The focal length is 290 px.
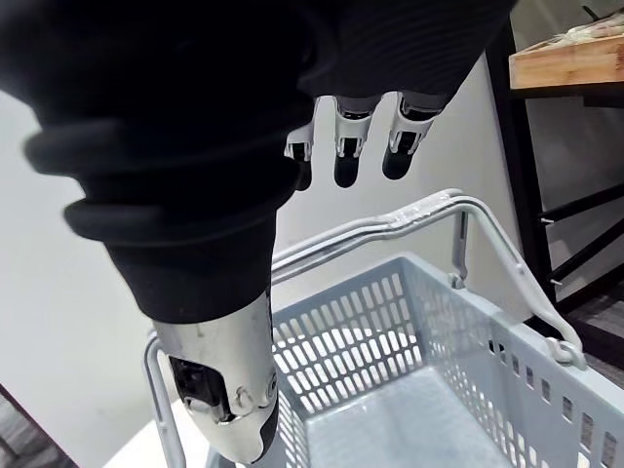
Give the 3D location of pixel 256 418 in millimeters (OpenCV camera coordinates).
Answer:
(-19, 70, 118)

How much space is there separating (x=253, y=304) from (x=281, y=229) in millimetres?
571

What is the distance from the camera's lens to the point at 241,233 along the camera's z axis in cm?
6.4

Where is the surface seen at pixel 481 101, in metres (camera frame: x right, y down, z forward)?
(0.438, -0.353, 0.725)

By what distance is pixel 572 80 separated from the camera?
0.527 metres

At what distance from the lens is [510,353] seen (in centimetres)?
23.5

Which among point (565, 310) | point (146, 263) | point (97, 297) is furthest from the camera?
point (565, 310)

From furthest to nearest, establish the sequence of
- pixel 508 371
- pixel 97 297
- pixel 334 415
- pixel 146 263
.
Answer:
pixel 97 297
pixel 334 415
pixel 508 371
pixel 146 263

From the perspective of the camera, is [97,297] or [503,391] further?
[97,297]

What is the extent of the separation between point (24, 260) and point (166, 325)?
68.1 centimetres

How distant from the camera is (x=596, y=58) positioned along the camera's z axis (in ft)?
1.547

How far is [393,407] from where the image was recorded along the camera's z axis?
0.410 m

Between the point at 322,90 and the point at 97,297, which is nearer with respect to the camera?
the point at 322,90

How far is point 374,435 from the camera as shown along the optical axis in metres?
0.389

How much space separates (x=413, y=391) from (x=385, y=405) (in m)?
0.044

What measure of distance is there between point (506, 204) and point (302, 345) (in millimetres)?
715

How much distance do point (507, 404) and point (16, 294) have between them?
79.9 centimetres

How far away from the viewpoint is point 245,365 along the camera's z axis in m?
0.098

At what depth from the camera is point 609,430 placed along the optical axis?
0.153m

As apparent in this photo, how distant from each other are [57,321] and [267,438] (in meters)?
0.662

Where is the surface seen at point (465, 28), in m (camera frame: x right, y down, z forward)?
(0.034, -0.046, 0.062)

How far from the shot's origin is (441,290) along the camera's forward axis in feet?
1.043
